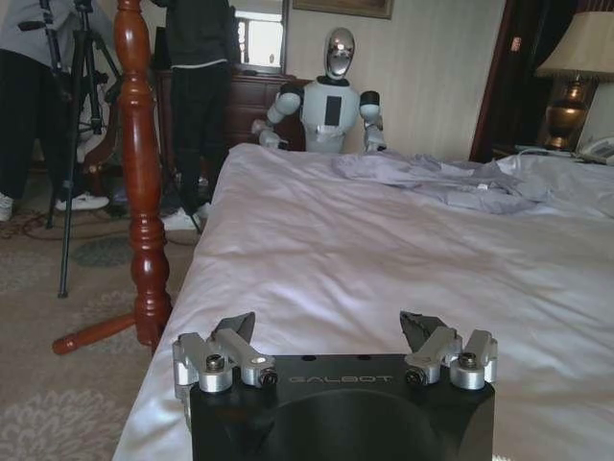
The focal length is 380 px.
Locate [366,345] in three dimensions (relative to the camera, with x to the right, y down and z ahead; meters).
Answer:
(0.066, 0.125, 0.431)

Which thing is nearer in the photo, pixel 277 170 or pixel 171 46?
pixel 277 170

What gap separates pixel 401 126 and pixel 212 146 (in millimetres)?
1930

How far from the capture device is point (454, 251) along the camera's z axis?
0.673 meters

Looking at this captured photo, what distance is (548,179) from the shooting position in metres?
1.333

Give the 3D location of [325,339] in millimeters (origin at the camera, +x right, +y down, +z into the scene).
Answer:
(18, 116, 424)

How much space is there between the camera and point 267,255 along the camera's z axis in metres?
0.587

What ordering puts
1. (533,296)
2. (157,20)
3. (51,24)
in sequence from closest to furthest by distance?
(533,296)
(51,24)
(157,20)

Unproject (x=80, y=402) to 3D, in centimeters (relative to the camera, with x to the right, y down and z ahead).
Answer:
(-64.2, 46.8, 104.8)

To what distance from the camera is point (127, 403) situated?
1.058 m

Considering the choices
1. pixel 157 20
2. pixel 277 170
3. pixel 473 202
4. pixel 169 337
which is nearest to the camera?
pixel 169 337

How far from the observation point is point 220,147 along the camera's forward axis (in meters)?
2.258

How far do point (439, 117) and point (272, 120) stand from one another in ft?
6.687

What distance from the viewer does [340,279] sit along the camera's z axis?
21.02 inches

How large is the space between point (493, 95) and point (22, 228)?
3.649m

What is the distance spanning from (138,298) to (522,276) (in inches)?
39.53

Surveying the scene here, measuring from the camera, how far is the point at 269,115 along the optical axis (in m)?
2.011

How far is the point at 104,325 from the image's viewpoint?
47.20 inches

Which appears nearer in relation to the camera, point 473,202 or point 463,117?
point 473,202

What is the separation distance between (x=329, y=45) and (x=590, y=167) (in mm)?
1186

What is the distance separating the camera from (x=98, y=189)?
2.527m

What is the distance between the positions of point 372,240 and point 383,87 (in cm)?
295.5

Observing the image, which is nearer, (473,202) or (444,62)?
(473,202)
